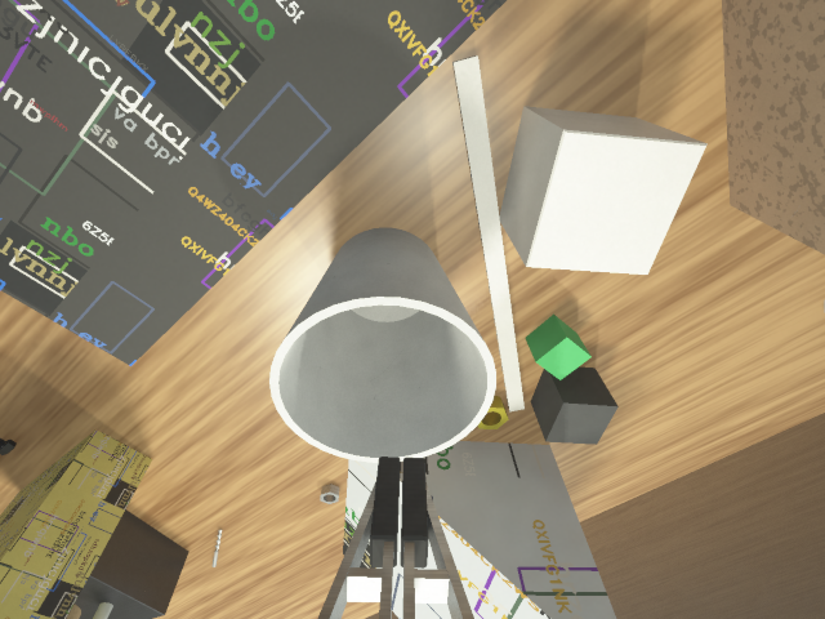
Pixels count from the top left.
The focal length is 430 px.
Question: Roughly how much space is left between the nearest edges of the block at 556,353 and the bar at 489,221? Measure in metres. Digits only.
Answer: 0.006

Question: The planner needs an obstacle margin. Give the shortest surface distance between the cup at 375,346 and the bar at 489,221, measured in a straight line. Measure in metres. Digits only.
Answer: 0.022

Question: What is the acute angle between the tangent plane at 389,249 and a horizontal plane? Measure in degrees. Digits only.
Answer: 82

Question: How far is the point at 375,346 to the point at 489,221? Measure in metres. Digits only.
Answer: 0.081

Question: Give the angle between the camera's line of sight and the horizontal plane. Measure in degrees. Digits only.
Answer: 56

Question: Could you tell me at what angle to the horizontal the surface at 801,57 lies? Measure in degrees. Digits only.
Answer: 90

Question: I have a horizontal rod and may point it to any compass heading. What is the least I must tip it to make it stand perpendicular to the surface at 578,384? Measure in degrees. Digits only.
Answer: 0

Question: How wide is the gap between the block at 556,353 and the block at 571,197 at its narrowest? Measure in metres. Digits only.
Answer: 0.051

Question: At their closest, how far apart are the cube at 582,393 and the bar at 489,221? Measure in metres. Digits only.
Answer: 0.005

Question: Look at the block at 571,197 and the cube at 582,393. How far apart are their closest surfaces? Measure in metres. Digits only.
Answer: 0.087

